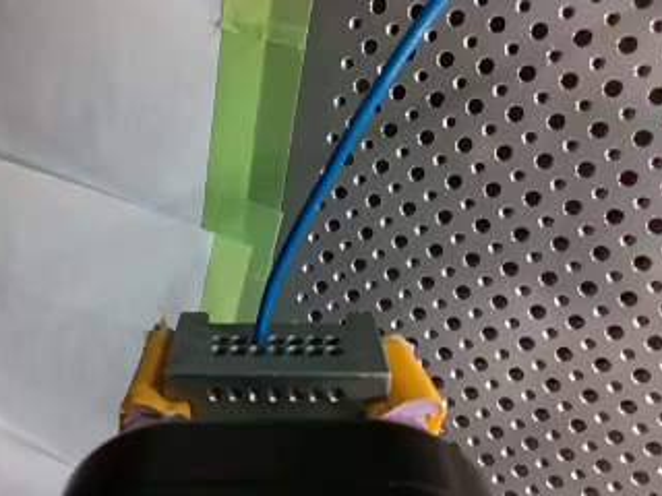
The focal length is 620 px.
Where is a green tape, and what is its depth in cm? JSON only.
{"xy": [263, 25], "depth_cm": 34.7}
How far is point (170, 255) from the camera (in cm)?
41.5
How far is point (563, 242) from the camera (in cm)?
33.2
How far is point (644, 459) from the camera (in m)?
0.35
